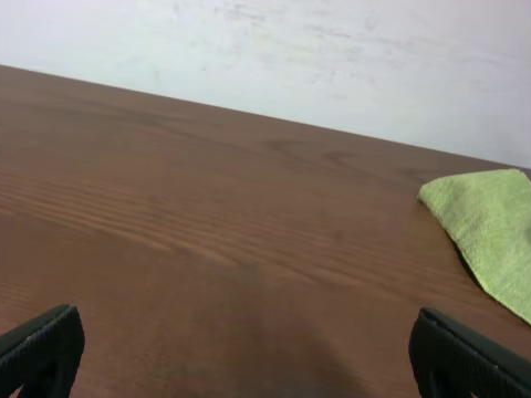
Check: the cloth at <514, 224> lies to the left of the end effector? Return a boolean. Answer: False
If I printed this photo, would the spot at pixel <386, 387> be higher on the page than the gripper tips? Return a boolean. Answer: False.
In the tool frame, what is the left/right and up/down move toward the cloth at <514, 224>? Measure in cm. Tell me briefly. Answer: It's 29.1 cm to the right and 12.0 cm down.
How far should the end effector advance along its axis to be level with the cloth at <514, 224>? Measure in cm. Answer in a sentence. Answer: Along where the gripper points, the separation between its tips and the cloth at <514, 224> is 26.1 cm.
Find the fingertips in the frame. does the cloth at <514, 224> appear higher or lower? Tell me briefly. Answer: In the frame, the cloth at <514, 224> appears higher than the fingertips.
